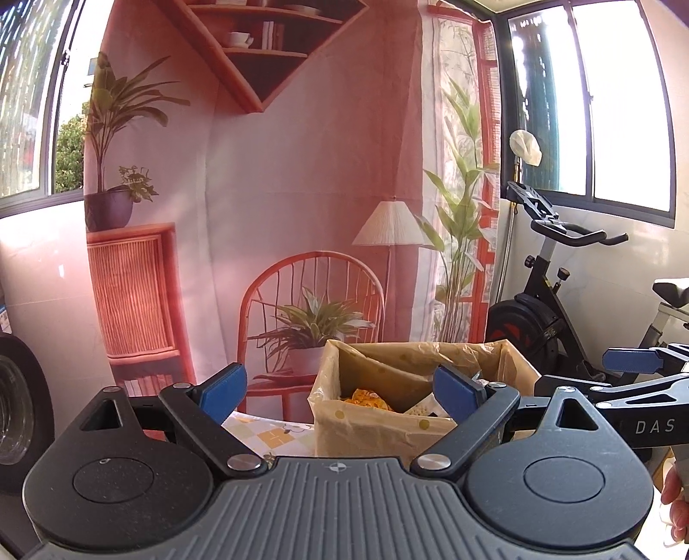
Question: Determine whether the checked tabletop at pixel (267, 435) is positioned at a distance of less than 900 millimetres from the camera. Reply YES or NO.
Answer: YES.

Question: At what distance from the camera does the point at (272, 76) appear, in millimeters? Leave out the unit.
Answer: 594

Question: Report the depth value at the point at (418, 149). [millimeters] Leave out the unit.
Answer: 815

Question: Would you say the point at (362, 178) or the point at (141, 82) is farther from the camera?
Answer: point at (362, 178)

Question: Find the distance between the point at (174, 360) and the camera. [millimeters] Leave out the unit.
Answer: 663

